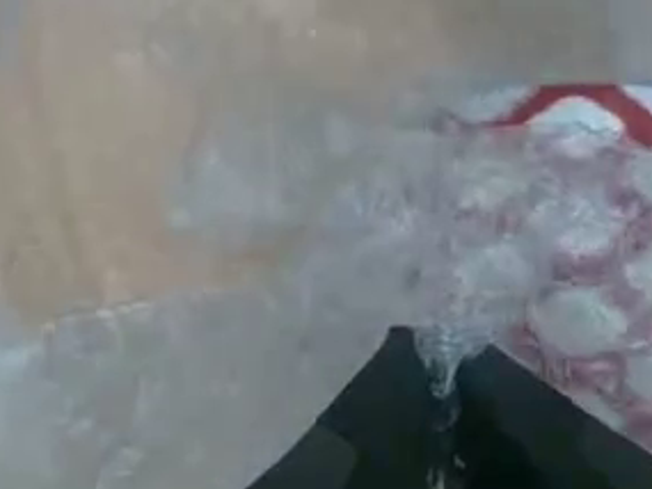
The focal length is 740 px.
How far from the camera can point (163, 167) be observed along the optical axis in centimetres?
23.3

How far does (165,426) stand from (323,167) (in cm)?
8.7

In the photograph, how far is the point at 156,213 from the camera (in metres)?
0.227

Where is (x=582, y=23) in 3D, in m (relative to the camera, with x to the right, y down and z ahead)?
(0.089, -0.076, 0.250)

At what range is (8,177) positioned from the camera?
231 mm

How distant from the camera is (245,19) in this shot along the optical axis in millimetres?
252

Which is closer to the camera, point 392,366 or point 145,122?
point 392,366

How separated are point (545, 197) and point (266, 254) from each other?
87 millimetres

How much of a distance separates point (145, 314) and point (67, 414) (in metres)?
0.033

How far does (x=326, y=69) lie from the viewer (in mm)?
245

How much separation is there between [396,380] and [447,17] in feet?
0.641

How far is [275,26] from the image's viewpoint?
25.1cm

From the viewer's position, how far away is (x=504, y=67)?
0.801 ft

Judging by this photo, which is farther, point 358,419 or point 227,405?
point 227,405

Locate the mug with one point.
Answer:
(625, 245)

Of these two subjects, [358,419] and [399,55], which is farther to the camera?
[399,55]

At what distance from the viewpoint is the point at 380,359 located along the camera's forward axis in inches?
3.55

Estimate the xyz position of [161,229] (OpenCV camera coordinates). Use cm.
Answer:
(-4.9, -0.5, 22.5)
